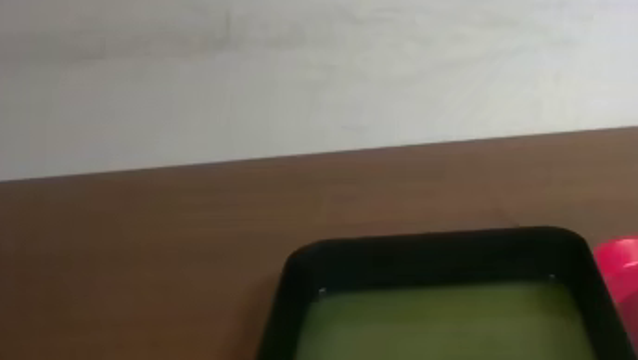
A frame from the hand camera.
What's the z-distance of the spot at pixel (446, 301) from the camera, in centimeters?
37.8
Which has the lower depth value, the spot at pixel (479, 47) or the spot at pixel (4, 162)?
spot at pixel (479, 47)
how far apart the spot at pixel (364, 275) and the spot at pixel (147, 147)
(Unit: centimeters)
34.4
Find the depth of the spot at pixel (325, 334). (Unit: centimeters)
36.9
